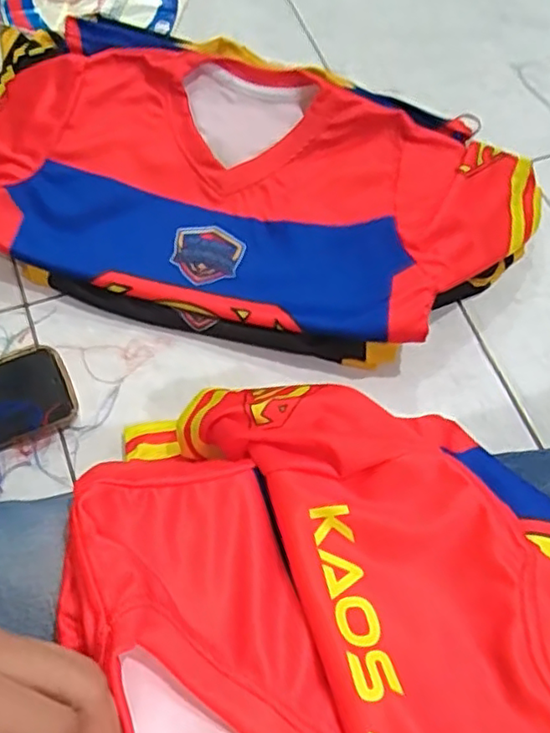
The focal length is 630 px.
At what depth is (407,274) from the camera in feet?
1.817

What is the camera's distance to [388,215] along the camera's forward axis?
586 mm

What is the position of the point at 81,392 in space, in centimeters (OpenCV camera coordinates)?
(-17.7, 2.5, 55.4)

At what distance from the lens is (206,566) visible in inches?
13.72

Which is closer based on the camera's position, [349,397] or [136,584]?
[136,584]

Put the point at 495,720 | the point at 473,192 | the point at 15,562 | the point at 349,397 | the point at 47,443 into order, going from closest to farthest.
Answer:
the point at 495,720 < the point at 15,562 < the point at 349,397 < the point at 47,443 < the point at 473,192

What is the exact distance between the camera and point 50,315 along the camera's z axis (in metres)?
0.582

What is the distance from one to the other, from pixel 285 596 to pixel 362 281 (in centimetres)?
30.7

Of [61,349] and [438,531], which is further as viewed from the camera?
[61,349]

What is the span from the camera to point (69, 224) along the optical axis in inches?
23.00

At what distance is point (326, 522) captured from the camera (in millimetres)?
361

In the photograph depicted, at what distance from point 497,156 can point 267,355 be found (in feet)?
0.895

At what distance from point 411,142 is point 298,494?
1.253ft

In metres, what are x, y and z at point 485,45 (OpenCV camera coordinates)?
(0.222, -0.341, 0.744)

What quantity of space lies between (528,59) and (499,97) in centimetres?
5.8

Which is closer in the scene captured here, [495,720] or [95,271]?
[495,720]

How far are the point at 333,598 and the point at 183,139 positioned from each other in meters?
0.467

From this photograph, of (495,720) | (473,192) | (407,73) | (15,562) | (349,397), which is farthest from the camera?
(407,73)

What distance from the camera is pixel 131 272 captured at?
0.583 meters

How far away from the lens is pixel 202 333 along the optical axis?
0.583 meters

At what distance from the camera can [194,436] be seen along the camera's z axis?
464mm

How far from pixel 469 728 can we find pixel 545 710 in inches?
1.46

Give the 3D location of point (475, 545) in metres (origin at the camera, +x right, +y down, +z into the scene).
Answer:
(0.106, 0.097, 0.343)
